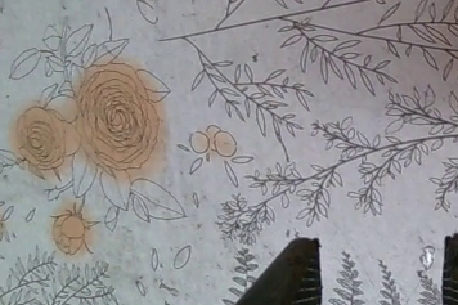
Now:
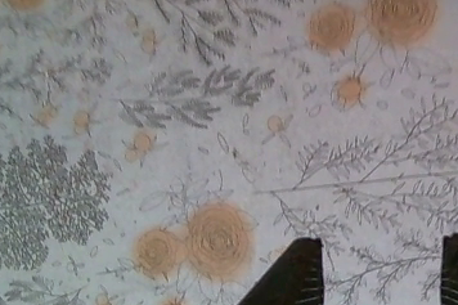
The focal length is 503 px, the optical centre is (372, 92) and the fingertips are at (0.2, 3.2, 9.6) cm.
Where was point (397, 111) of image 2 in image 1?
out of view
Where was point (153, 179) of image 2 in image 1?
[20, 30]
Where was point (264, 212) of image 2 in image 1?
[176, 72]
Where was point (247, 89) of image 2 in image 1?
out of view
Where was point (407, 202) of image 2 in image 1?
[405, 39]
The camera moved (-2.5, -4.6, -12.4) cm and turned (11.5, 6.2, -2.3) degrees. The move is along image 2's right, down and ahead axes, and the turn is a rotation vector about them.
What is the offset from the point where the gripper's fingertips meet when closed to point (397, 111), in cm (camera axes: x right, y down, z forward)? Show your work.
Same point in image 1: out of view, so can't triangulate
Depth by eye ≈ 27.8 cm
Right of the camera = (x - centre x) * depth / focal length = (397 - 372) * 27.8 / 503 = 1.4 cm
Down from the camera = (y - centre y) * depth / focal length = (111 - 92) * 27.8 / 503 = 1.1 cm
Offset = (right, down, depth) - fingertips = (1.4, 1.1, 27.8) - (0.2, 3.2, 9.6) = (1.2, -2.1, 18.2) cm
Between the fingers? no
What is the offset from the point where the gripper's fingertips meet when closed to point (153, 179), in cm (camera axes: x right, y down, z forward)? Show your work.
Same point in image 1: (20, 30)
Lens distortion: small
Corrected for the turn = (20, 30) rotated by (-11.5, -6.2, 2.3) degrees = (-64, 114)
Parallax in x = -64 - 153 = -217 px
Pixels from centre = -64 - 372 = -436 px
Depth = (focal length * move right - pixels from centre * move ahead) / parallax = (503 * (-2.5) - (-436) * (-12.4)) / (-217) = (-1257.5 - 5406.4) / (-217) = -6663.9 / (-217) = 30.7 cm
Right of the camera ≈ -13.5 cm
Down from the camera ≈ 5.4 cm
Offset = (right, down, depth) - fingertips = (-13.5, 5.4, 30.7) - (0.2, 3.2, 9.6) = (-13.7, 2.2, 21.1) cm
Between the fingers? no
